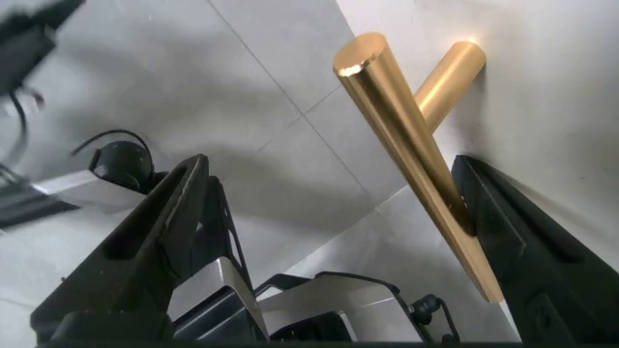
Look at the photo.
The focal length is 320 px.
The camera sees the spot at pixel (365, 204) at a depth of 88.9cm.
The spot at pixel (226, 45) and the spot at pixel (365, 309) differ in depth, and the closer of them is the spot at pixel (226, 45).
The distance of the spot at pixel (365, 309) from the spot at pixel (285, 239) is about 31.6cm.
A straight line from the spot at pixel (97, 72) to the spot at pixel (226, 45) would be 21.6cm long.
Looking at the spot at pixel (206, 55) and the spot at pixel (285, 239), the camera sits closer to the spot at pixel (206, 55).
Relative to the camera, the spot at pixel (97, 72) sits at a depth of 51.6cm.
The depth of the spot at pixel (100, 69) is 51.4cm.
